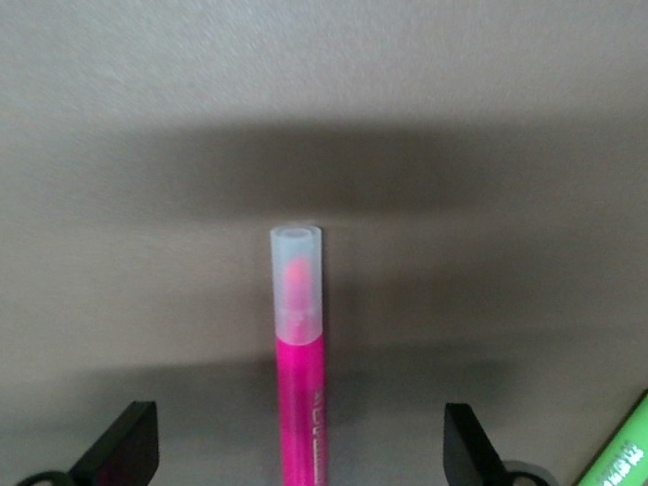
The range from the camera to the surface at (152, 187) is 145 millimetres.
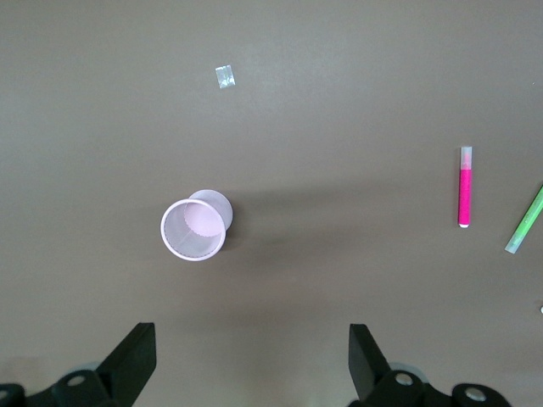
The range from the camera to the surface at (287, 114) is 508 millimetres.
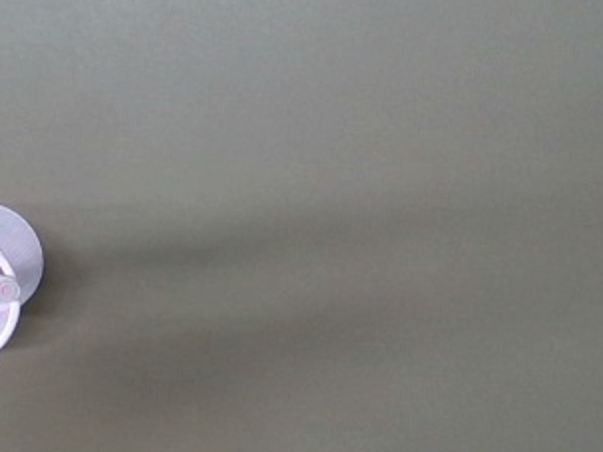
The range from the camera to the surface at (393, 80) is 532 millimetres.
